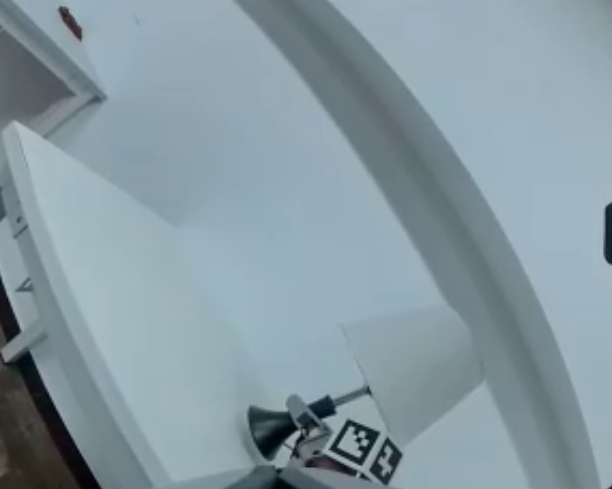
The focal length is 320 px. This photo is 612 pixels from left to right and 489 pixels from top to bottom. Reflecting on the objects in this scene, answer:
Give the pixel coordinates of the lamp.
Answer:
(417, 369)

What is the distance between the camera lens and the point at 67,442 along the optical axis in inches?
29.28

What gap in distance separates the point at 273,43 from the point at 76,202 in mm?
919

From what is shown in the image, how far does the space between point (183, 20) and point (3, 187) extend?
3.435 ft

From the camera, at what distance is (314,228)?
909 mm

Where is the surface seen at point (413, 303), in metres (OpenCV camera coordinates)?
(0.296, 0.154, 0.868)

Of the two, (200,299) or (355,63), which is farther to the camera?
(355,63)

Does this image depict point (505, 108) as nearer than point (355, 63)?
Yes

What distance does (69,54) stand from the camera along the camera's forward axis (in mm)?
798

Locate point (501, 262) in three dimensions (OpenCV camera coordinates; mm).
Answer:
(513, 32, 806)

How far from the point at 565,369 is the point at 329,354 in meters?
0.626

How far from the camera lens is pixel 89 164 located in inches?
36.93

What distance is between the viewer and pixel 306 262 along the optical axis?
2.910ft

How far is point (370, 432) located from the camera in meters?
0.366

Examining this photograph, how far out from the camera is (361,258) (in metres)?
0.895

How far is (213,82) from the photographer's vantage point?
1.003 meters

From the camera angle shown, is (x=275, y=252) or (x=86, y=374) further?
(x=275, y=252)

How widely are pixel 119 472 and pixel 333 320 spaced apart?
662 mm
